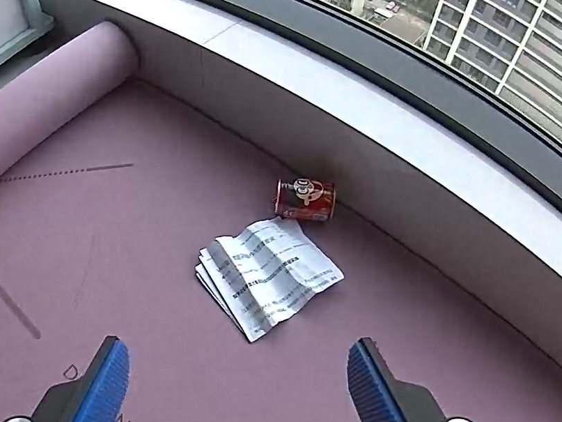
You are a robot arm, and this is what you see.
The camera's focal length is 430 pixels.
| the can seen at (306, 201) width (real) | 0.095m. |
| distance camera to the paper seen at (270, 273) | 0.640m. |
